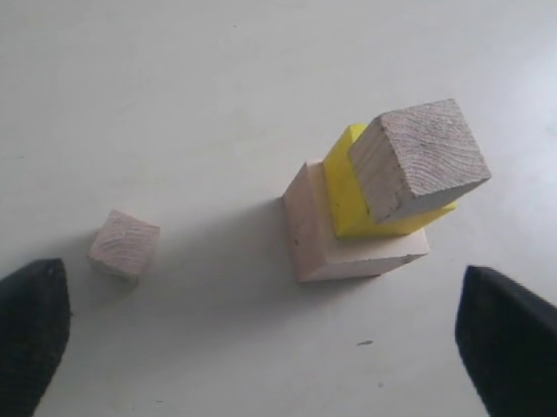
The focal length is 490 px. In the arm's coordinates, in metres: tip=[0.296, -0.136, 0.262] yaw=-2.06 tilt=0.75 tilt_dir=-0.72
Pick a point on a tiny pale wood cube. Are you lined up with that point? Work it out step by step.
Tiny pale wood cube: at (122, 250)
Going straight down, the gripper lands at: (189, 341)
Gap right in the picture ≈ -0.053 m
Gap up in the picture ≈ 0.059 m
Picture right, in the arm's axes = (cos(yaw), sin(yaw)) = (cos(-2.06), sin(-2.06)) = (-0.470, -0.883)
Picture up, in the arm's axes = (-sin(yaw), cos(yaw)) = (0.883, -0.470)
Move = gap right × picture right + gap up × picture up = -0.053 × (-0.470, -0.883) + 0.059 × (0.883, -0.470) = (0.077, 0.019) m
Target = tip + move = (0.296, -0.136) + (0.077, 0.019) = (0.373, -0.117) m
Length of the move = √(0.077² + 0.019²) = 0.079 m
Lined up (within 0.02 m)? 0.079 ≥ 0.02, so no
